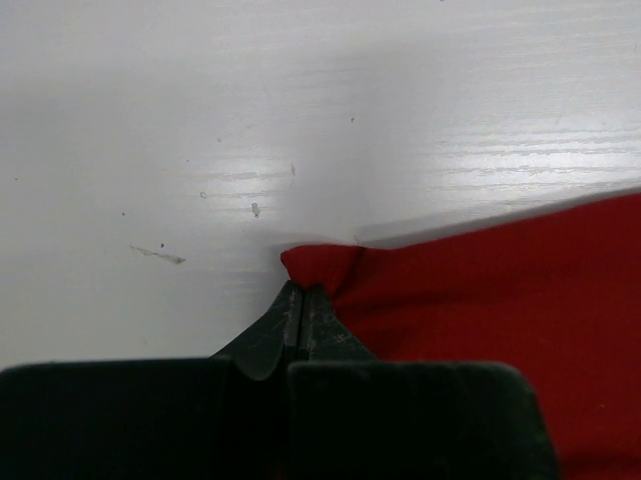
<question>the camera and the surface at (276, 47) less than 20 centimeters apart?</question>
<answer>yes</answer>
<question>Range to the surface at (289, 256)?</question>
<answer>14.9 centimeters</answer>
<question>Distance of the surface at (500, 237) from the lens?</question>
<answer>14.6 centimeters</answer>
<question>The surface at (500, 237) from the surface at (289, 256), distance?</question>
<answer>7.9 centimeters</answer>
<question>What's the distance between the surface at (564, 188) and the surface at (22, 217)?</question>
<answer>20.6 centimeters</answer>
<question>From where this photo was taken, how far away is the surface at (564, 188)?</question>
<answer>14.6 centimeters</answer>
